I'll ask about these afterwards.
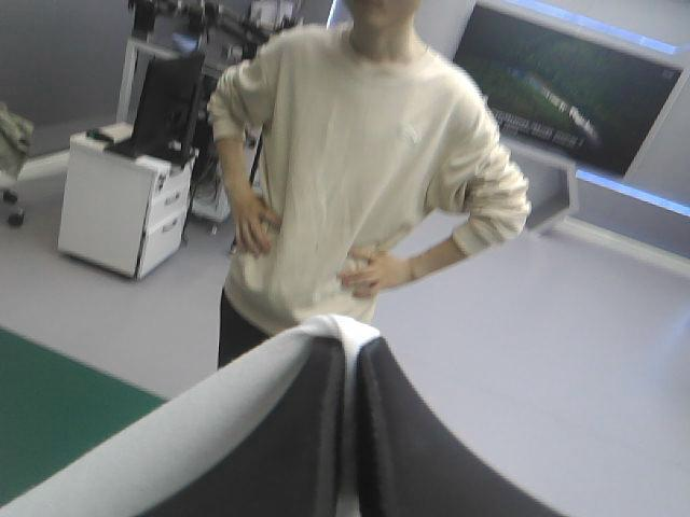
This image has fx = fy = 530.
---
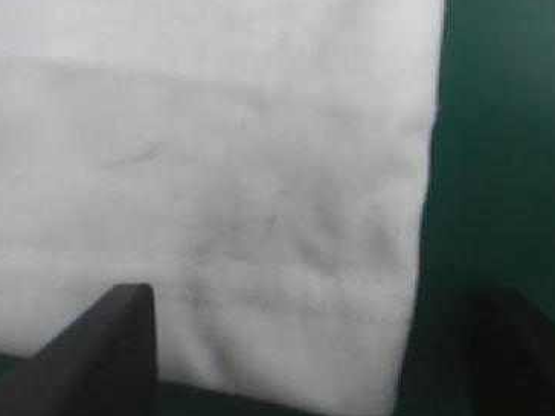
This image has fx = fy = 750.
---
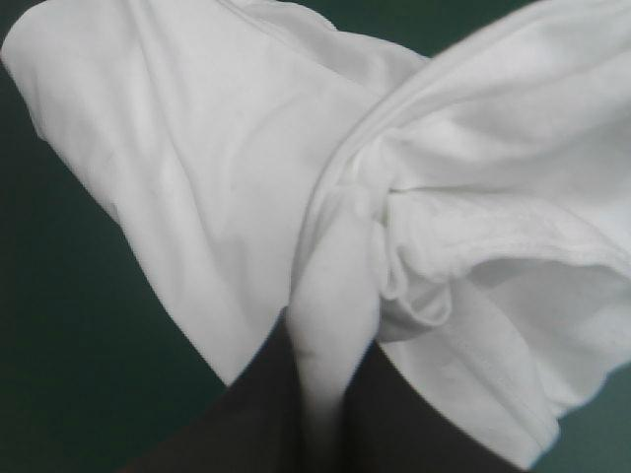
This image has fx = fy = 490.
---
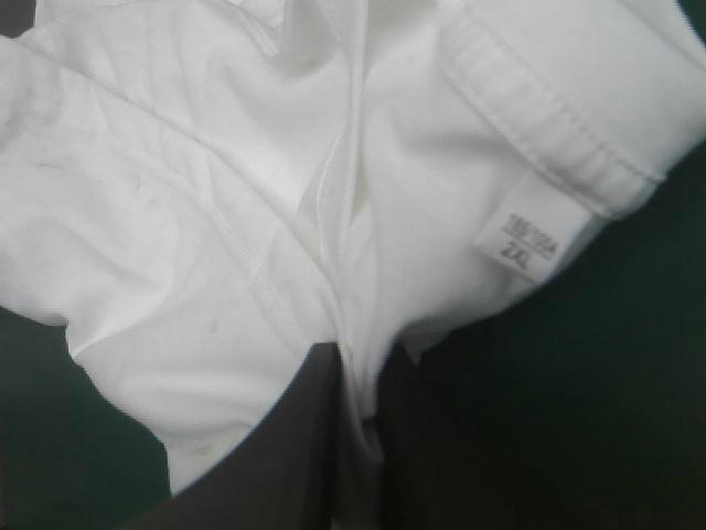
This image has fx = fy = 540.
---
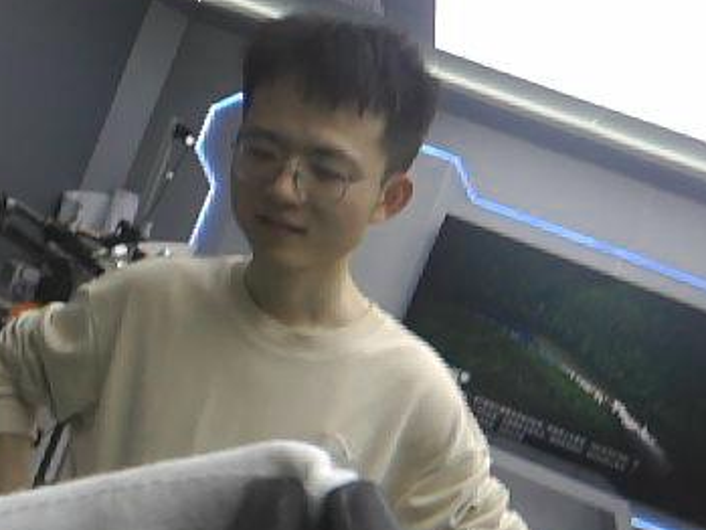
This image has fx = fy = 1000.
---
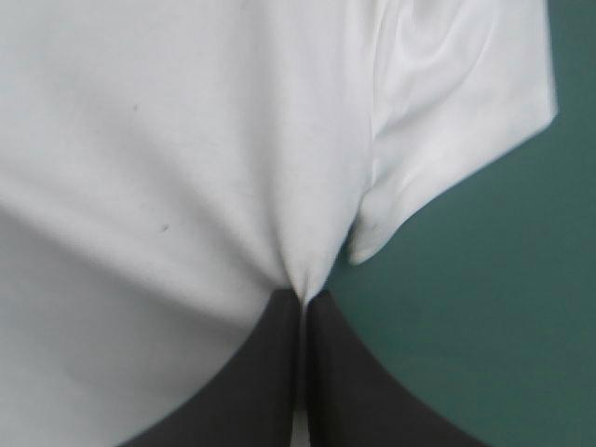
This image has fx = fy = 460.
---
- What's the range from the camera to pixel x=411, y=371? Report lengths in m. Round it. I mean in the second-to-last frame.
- 1.1 m
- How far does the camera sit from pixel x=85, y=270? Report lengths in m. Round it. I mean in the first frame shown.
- 2.5 m
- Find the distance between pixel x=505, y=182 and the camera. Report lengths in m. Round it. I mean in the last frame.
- 0.3 m
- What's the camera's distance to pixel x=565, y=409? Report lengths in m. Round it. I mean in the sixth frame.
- 0.3 m
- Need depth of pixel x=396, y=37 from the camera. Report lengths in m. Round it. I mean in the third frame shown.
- 0.3 m
